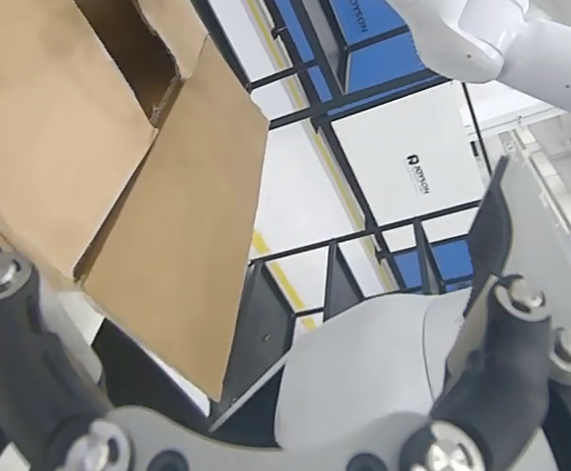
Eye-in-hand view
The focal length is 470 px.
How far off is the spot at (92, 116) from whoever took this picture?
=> 25.0 centimeters.
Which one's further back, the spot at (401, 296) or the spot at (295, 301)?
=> The spot at (295, 301).
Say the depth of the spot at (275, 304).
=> 209.3 centimeters.
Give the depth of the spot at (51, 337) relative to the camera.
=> 7.4 centimeters.
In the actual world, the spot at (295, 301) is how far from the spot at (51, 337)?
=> 231.8 centimeters.
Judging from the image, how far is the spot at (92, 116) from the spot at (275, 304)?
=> 187.8 centimeters.
